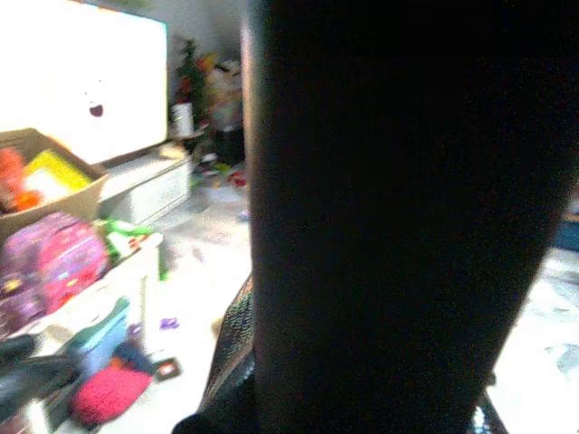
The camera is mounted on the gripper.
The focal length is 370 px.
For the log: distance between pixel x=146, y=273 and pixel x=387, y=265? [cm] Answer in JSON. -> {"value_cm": 106.3}
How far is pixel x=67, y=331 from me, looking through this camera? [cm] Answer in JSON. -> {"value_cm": 78.6}
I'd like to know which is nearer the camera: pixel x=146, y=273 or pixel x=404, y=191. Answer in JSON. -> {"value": "pixel x=404, y=191"}
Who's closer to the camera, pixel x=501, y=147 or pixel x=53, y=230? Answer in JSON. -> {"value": "pixel x=501, y=147"}
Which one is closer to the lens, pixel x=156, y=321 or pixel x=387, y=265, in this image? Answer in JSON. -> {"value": "pixel x=387, y=265"}
